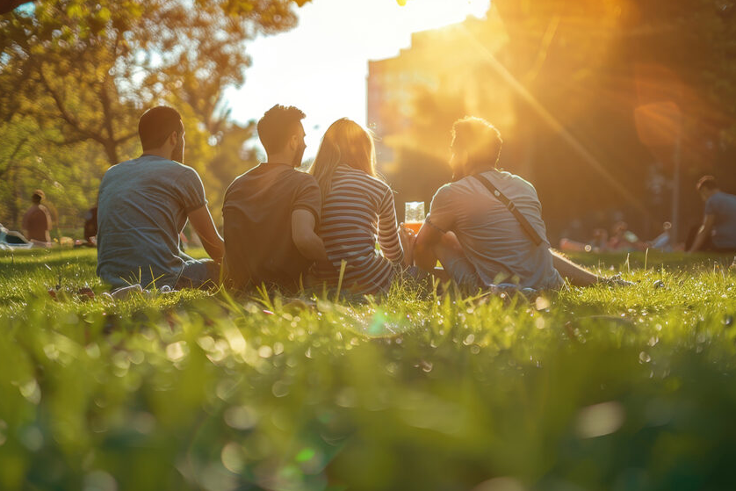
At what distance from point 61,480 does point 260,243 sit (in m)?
4.48

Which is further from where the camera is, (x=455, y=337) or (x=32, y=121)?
(x=32, y=121)

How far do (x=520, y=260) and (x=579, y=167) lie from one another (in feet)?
105

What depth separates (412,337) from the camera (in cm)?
244

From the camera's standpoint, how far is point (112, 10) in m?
15.0

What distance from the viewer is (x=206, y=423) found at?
3.72ft

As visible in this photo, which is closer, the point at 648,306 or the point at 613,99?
the point at 648,306

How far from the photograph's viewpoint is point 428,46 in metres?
36.7

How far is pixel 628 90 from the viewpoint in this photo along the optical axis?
94.2ft

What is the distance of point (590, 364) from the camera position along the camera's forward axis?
5.02ft

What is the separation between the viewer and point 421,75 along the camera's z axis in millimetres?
38366

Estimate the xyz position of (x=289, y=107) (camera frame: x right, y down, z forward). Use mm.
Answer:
(-637, -1117, 5661)

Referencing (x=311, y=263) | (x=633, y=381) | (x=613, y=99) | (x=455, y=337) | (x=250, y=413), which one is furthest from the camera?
(x=613, y=99)

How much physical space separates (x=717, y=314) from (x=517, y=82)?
23090 mm

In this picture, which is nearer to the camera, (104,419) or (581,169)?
(104,419)

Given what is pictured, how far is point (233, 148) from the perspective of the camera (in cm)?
6414

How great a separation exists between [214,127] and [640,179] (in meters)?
27.5

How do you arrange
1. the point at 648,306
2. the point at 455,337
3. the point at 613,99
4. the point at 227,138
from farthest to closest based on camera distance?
the point at 227,138 → the point at 613,99 → the point at 648,306 → the point at 455,337

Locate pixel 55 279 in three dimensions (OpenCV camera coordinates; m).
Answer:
(-2.57, 0.28, 5.74)

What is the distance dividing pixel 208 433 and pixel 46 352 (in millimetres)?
930

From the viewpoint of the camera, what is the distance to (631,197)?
38.1 metres

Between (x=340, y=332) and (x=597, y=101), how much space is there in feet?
98.9

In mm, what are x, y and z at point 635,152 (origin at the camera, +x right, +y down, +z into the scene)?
(13653, -4746, 35393)
